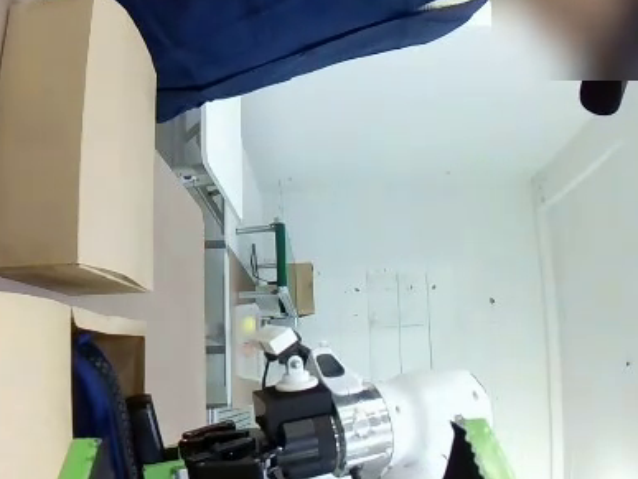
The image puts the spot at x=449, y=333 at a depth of 12 ft.
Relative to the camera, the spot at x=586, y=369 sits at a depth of 10 ft.
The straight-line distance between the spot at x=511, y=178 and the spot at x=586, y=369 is 5 ft.
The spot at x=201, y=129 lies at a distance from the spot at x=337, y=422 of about 3 ft.
